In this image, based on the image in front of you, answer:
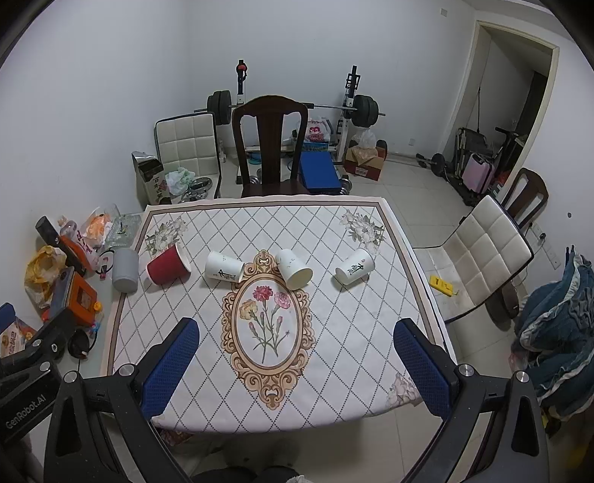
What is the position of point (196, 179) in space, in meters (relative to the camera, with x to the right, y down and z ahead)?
(-0.646, -0.403, 1.374)

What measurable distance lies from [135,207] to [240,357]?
1057 mm

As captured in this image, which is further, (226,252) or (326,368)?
(226,252)

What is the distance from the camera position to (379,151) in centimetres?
216.9

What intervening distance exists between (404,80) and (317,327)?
2655 mm

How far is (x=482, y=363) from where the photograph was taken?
104.3 centimetres

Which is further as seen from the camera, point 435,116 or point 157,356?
point 435,116

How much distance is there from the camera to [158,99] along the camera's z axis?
1137mm

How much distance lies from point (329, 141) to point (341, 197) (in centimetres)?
162.9

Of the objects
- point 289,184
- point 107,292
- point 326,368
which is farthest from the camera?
point 289,184

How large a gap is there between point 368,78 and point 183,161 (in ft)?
6.40

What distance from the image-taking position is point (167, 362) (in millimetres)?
75

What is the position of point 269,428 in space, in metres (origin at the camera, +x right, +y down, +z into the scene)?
(-0.056, 0.377, 0.361)

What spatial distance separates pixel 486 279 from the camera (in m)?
0.83

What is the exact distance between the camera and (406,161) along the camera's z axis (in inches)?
105.76

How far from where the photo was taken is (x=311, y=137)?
202.1cm

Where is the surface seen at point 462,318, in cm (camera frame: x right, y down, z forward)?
(115.8, 51.6, 126.2)

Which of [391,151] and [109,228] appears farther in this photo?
[391,151]

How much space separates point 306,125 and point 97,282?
49.68 inches

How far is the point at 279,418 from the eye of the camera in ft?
1.23

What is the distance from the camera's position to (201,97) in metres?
1.83

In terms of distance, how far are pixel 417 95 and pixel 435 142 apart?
77.2 centimetres

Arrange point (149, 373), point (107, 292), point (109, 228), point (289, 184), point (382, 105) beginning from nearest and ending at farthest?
point (149, 373)
point (107, 292)
point (109, 228)
point (289, 184)
point (382, 105)
